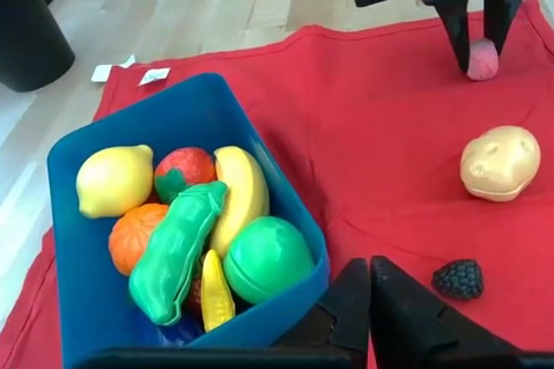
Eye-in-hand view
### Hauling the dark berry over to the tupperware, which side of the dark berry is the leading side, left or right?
left

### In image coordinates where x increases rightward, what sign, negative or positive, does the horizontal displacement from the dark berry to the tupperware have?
negative

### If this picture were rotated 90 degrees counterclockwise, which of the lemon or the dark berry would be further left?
the lemon

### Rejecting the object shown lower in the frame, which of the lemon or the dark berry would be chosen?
the lemon

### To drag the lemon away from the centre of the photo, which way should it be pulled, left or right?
left

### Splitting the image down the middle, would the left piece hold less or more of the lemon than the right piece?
more

